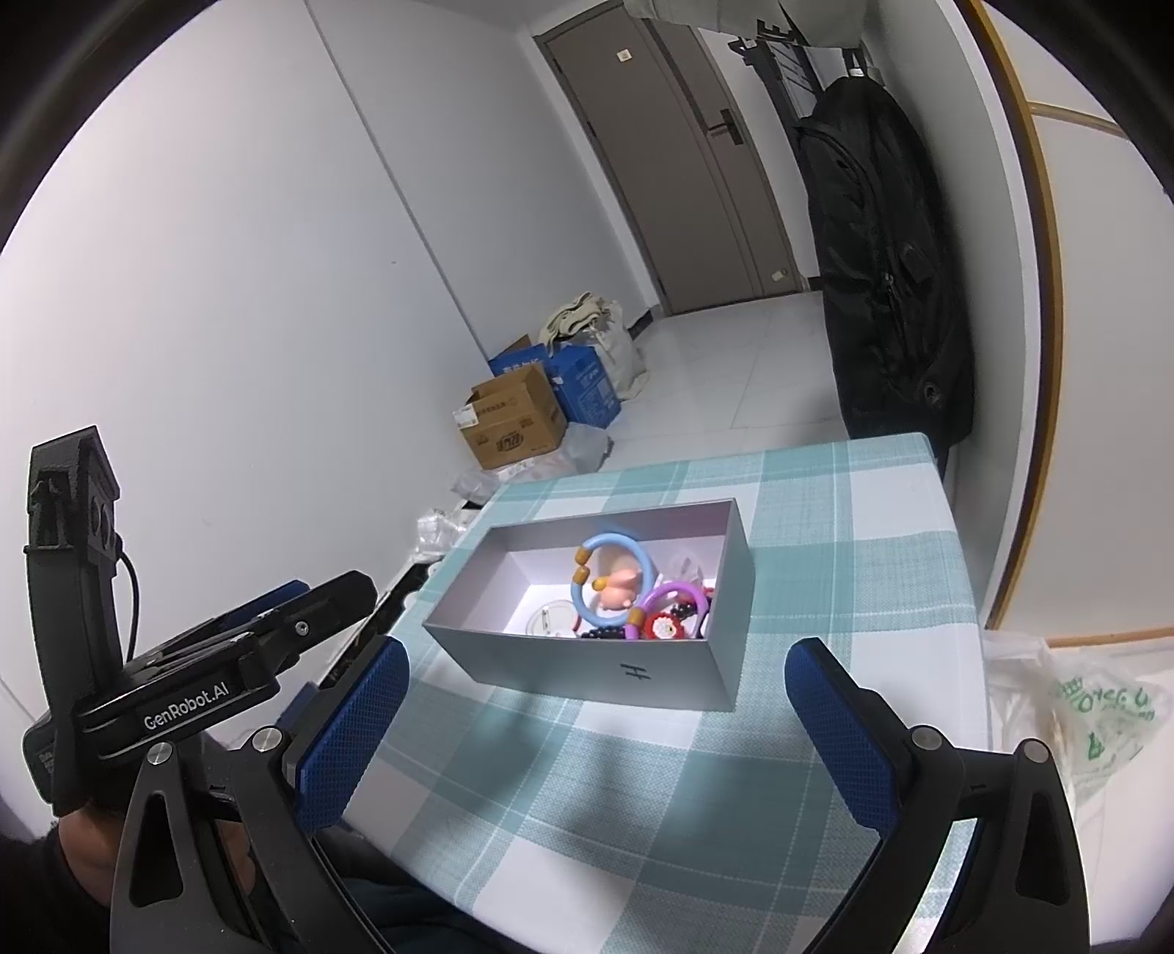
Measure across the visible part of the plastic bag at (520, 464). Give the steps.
True size ≈ 50.2 cm
Endpoints: (453, 484), (610, 439)
Size in pixels = √((610 − 453)² + (484 − 439)²) = 163 px
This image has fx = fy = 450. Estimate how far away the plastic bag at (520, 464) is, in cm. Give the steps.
Distance = focal length × true size ÷ size in pixels = 450 × 50.2 ÷ 163 = 138.6 cm
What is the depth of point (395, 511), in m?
1.18
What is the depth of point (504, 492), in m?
0.51
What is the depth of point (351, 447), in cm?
106.3
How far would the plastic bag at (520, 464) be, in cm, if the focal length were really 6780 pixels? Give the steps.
Distance = focal length × true size ÷ size in pixels = 6780 × 50.2 ÷ 163 = 2088.1 cm
